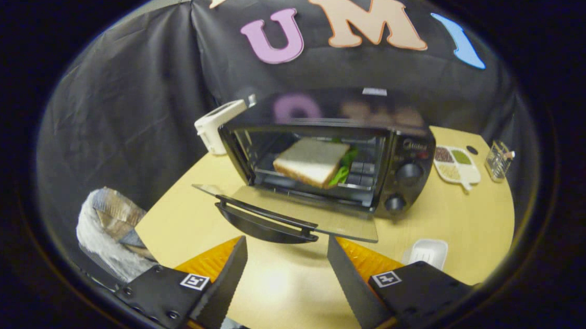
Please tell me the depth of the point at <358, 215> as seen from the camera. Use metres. roughly 0.273 metres
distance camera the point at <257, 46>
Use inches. roughly 22.4 inches
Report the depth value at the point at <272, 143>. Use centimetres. roughly 40.3 centimetres
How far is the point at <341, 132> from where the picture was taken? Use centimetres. roughly 18.4 centimetres
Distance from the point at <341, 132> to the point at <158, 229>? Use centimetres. roughly 55.3 centimetres
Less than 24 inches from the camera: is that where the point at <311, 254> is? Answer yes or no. yes
